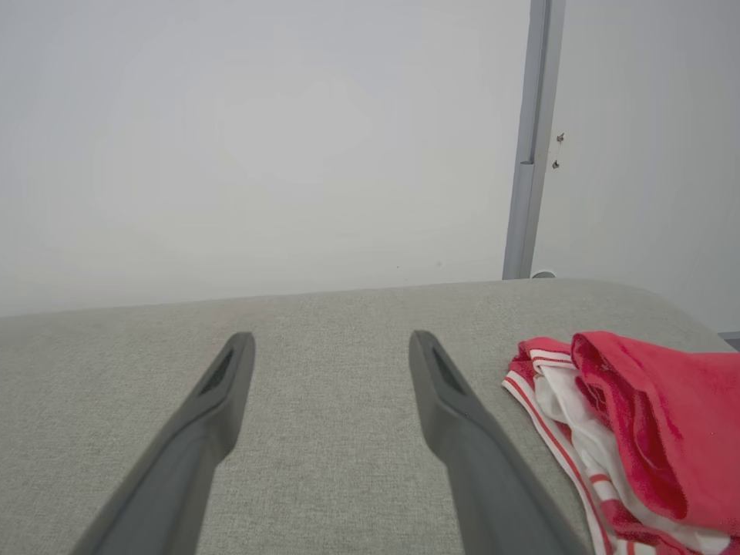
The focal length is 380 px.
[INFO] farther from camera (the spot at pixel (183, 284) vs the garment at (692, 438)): The spot at pixel (183, 284).
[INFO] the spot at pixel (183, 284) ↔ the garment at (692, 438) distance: 65.0 cm.
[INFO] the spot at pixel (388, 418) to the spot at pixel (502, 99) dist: 46.4 cm.
